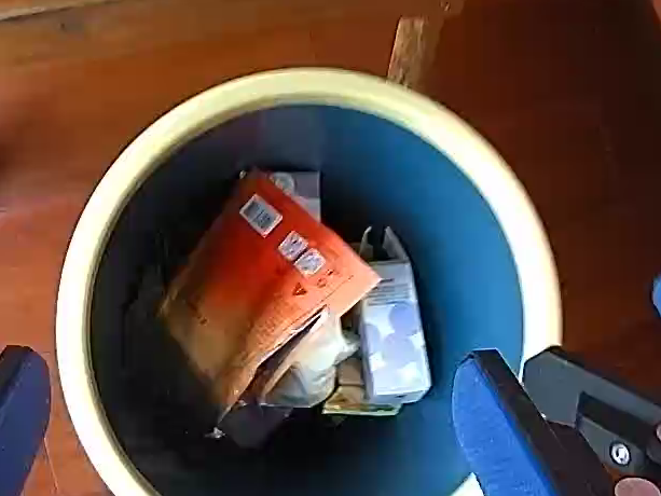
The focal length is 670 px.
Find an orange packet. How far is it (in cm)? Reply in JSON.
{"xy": [266, 264], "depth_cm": 35.0}
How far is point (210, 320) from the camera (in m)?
0.35
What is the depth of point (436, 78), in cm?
59.0
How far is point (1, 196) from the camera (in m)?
0.52
